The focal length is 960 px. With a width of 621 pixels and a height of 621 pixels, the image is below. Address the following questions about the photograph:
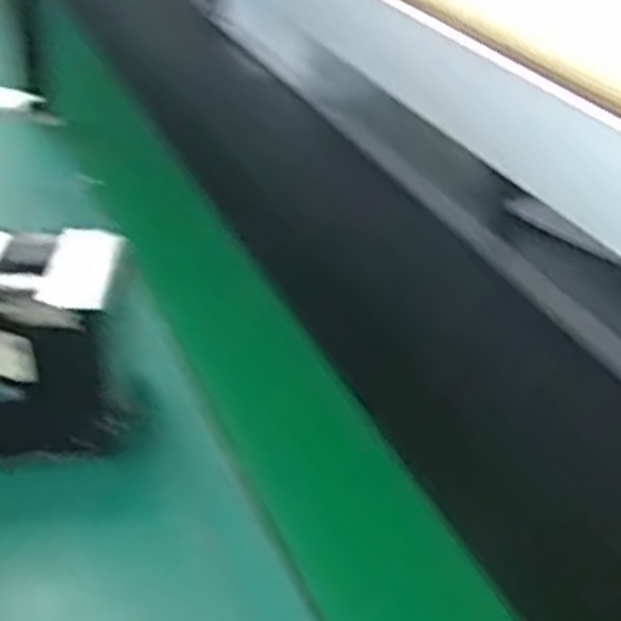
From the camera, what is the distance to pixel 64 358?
0.804 metres

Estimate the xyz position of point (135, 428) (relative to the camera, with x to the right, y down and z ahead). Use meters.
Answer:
(-0.147, 0.100, 0.839)

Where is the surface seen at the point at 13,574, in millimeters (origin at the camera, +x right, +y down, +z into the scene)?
(-219, 196, 744)

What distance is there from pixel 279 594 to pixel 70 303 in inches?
11.47

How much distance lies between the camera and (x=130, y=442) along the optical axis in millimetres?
838

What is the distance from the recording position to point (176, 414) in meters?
0.839

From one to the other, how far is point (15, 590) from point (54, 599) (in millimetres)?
36

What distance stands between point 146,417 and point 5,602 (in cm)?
18.5

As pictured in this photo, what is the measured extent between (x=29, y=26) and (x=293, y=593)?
1.427 meters

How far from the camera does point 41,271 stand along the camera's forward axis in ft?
2.781

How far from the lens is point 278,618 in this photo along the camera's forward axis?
27.09 inches

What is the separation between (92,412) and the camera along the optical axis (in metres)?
0.827

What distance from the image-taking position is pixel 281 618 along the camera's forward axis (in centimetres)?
68.9

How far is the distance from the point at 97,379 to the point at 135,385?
0.031 metres

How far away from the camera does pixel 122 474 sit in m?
0.819

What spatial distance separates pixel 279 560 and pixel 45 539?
185 mm

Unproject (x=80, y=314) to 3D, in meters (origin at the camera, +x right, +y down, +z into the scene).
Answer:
(-0.180, 0.003, 0.785)

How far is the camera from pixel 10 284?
0.823m
